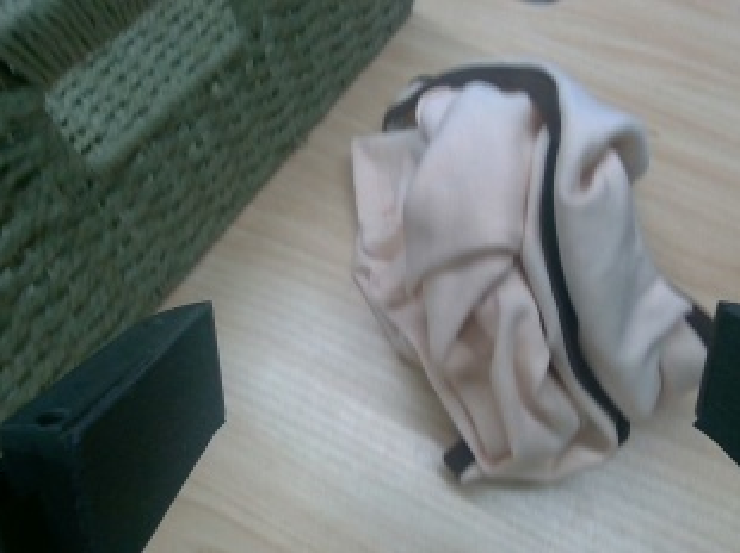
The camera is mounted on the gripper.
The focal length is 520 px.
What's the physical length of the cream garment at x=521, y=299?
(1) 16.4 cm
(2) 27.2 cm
(1)
